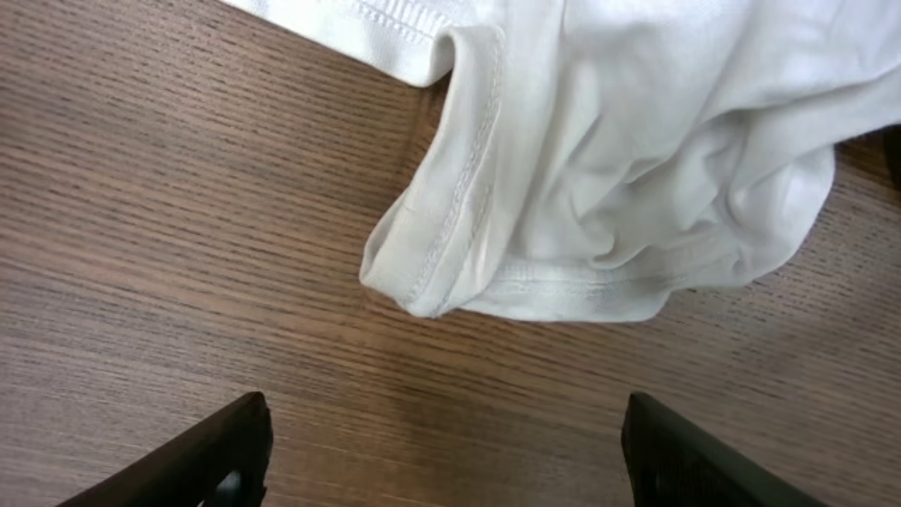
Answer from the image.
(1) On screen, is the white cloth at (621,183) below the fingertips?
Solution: no
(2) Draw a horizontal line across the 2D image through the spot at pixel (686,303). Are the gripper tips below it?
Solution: yes
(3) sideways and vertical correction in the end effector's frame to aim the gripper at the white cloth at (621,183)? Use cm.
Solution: right: 5.2 cm, up: 3.0 cm
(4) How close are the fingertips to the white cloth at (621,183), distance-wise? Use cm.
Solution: 8.8 cm
